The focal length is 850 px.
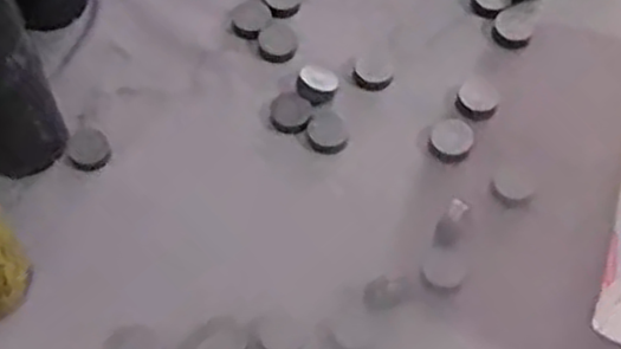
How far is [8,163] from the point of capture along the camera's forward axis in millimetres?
636

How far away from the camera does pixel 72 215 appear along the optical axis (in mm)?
645

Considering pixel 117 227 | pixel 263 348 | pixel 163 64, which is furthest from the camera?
pixel 163 64

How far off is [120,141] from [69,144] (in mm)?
42

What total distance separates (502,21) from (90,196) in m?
0.37

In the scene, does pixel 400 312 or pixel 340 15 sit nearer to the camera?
pixel 400 312

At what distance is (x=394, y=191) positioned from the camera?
0.65m

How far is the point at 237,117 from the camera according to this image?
0.69m

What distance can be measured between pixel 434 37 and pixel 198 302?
0.969ft

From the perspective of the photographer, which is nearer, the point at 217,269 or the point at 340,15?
the point at 217,269

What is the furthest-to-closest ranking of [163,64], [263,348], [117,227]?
[163,64]
[117,227]
[263,348]

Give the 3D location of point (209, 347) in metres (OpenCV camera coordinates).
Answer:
(-0.068, 0.117, 0.573)

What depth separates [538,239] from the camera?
0.63m

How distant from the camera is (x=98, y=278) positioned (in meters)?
0.63

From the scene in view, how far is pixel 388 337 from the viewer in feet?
1.92

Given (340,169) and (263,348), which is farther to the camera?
(340,169)

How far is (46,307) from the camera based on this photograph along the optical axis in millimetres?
615

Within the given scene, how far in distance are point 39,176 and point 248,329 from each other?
0.21 meters

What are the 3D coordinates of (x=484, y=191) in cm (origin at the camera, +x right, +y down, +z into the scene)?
(13.0, 1.3, 65.4)

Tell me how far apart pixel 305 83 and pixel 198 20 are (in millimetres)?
118

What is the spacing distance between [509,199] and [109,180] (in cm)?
30.6

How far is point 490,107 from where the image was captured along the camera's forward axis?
0.69 metres

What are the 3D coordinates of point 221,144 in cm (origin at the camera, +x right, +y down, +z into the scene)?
(-7.1, -2.4, 67.7)
